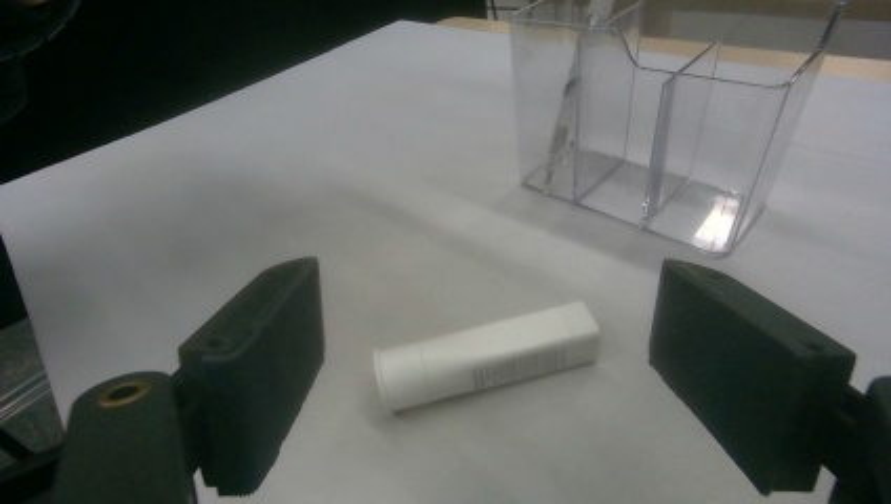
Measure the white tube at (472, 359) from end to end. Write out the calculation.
Physical span ≈ 8.7 cm
Edge pixels: (379, 382), (598, 329)
Apparent span = √((598 - 379)² + (382 - 329)²) = 225 px
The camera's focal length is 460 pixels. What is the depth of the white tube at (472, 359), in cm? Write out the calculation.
Depth = focal length × physical span / apparent span = 460 × 8.7 / 225 = 17.8 cm
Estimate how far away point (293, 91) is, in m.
0.482
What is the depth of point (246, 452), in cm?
6.5
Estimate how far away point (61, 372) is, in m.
0.230
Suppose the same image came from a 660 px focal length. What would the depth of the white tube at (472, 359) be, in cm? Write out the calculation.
Depth = focal length × physical span / apparent span = 660 × 8.7 / 225 = 25.5 cm
